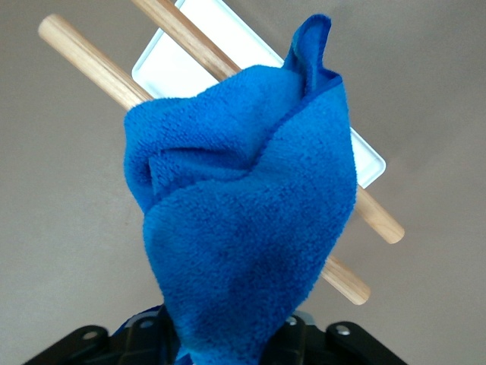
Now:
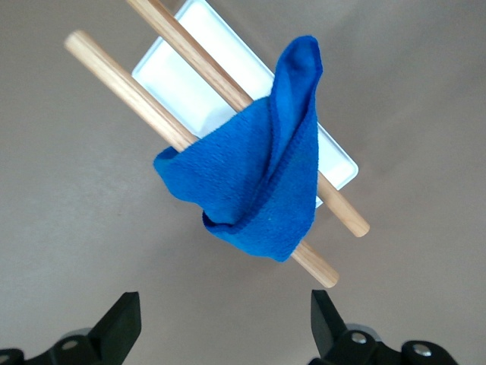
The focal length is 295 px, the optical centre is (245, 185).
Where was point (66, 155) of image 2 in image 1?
[69, 162]
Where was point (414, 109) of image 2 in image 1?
[451, 92]
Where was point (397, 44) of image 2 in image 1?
[428, 17]
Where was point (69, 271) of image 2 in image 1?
[79, 283]
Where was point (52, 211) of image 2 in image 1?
[59, 222]
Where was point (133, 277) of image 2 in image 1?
[144, 288]
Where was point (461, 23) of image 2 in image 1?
out of view
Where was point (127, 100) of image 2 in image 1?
[113, 94]
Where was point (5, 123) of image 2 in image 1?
[8, 132]
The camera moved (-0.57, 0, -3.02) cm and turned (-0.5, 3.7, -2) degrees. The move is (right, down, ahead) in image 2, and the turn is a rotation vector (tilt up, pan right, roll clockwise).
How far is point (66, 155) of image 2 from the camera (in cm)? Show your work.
Match in image 1: (69, 162)
Lens distortion: small
Without the rotation = (69, 162) rotated by (0.5, -3.7, 2) degrees = (43, 152)
Shift in x = 43 - 66 = -23 px
Pixels from centre = 43 - 245 = -202 px
Depth = (focal length × move right - pixels from centre × move ahead) / shift = (295 × (-0.57) - (-202) × (-3.02)) / (-23) = (-168.15 - 610.04) / (-23) = -778.19 / (-23) = 33.8 cm
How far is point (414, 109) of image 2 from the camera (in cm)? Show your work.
Match in image 1: (451, 92)
Lens distortion: small
Without the rotation = (451, 92) rotated by (0.5, -3.7, 2) degrees = (427, 100)
Shift in x = 427 - 414 = 13 px
Pixels from centre = 427 - 245 = 182 px
Depth = (focal length × move right - pixels from centre × move ahead) / shift = (295 × (-0.57) - 182 × (-3.02)) / 13 = (-168.15 - (-549.64)) / 13 = 381.49 / 13 = 29.3 cm
